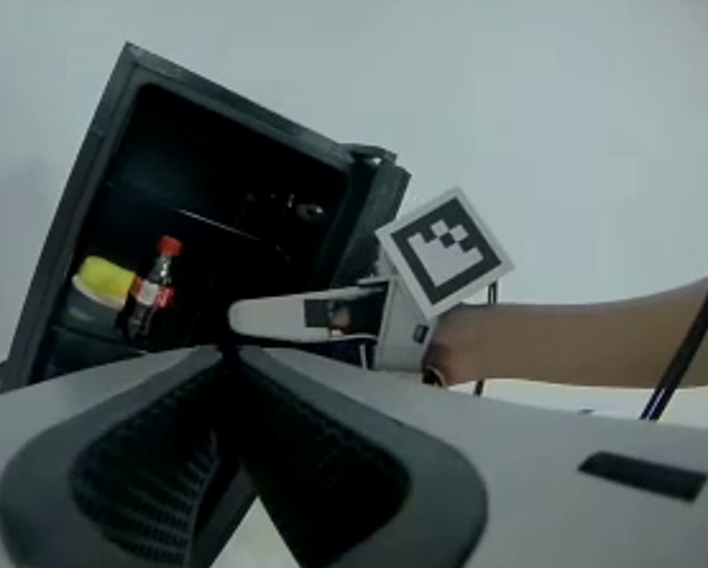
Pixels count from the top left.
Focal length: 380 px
<question>camera to the dark cola bottle at (152, 287) distance pls</question>
<answer>~490 mm</answer>
<question>distance camera the point at (453, 95)</question>
<answer>~1165 mm</answer>
<question>i need the depth for the point at (70, 55)</question>
<answer>~595 mm</answer>
<question>Say the depth of the point at (72, 16).</question>
<answer>~535 mm</answer>
<question>Straight-line distance, the dark cola bottle at (152, 287) to the point at (70, 55)?</question>
<answer>~625 mm</answer>
